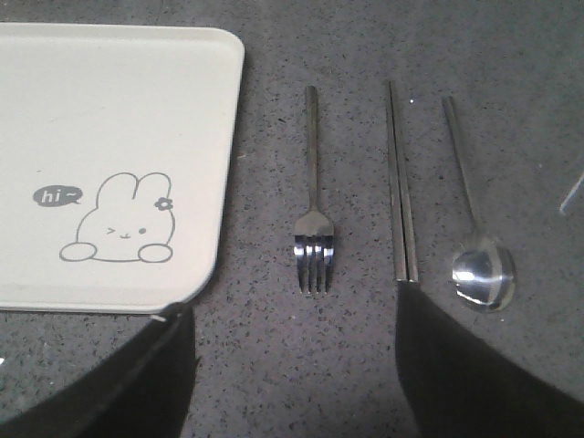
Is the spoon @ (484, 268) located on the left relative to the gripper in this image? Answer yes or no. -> no
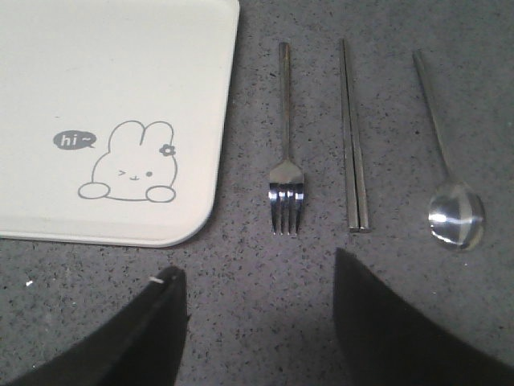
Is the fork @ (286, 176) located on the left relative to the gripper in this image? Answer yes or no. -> no
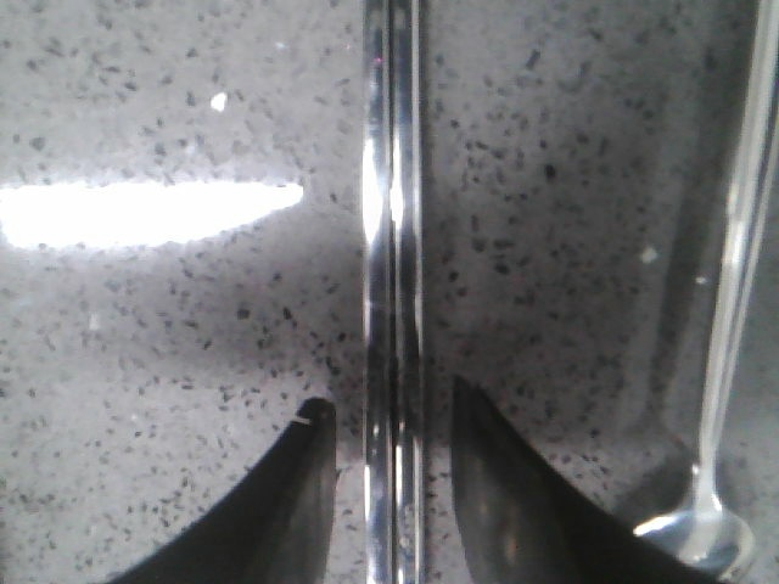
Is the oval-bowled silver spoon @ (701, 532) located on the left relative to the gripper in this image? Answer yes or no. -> no
